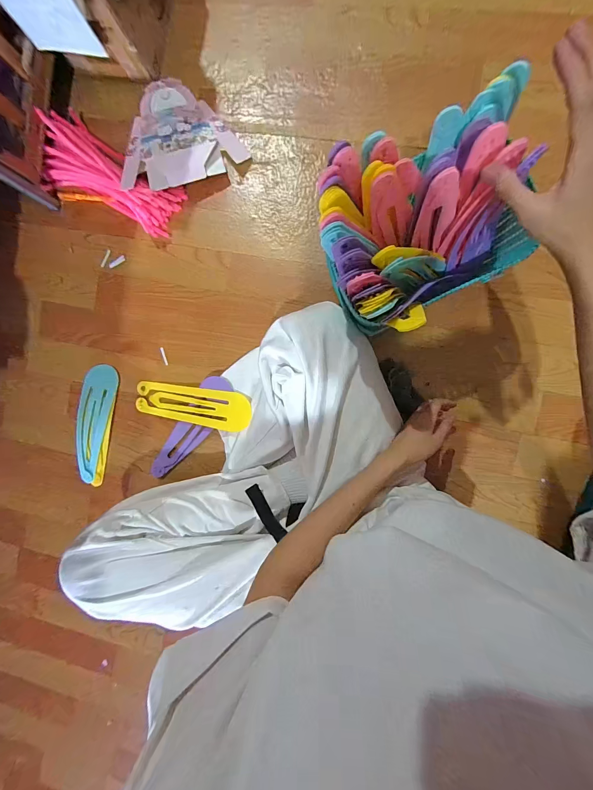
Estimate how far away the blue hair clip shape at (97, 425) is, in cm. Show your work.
Endpoints: (103, 364), (84, 483)
Physical size ≈ 26.6 cm
Apparent size = √((103 - 84)² + (483 - 364)²) = 121 px
Focal length ≈ 310 px
Depth = focal length × physical size / apparent size = 310 × 26.6 / 121 = 68.1 cm
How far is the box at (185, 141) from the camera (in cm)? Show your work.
Endpoints: (125, 156), (251, 156)
Physical size ≈ 24.6 cm
Apparent size = 251 - 125 = 126 px
Depth = focal length × physical size / apparent size = 310 × 24.6 / 126 = 60.5 cm
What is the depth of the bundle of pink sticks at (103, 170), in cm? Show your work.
Endpoints: (36, 111), (179, 211)
Physical size ≈ 35.3 cm
Apparent size = √((179 - 36)² + (211 - 111)²) = 174 px
Depth = focal length × physical size / apparent size = 310 × 35.3 / 174 = 62.9 cm
